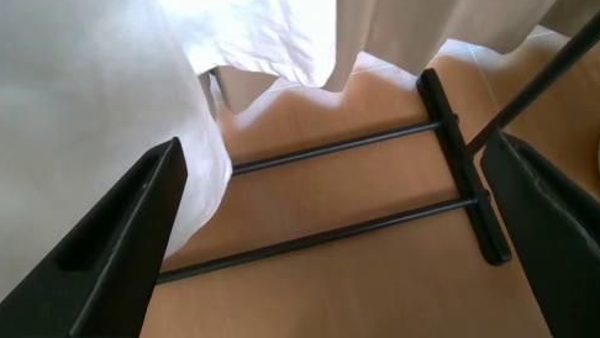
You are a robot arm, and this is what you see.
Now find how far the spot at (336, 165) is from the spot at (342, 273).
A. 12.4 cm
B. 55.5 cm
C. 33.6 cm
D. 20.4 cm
D
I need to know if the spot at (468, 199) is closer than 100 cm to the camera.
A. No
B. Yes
B
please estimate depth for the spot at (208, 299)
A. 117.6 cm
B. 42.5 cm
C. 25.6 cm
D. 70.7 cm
D
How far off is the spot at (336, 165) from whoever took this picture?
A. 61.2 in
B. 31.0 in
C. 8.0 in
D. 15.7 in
B
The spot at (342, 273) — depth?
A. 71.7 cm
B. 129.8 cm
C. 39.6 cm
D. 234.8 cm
A
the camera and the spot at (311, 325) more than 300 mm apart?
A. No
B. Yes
B
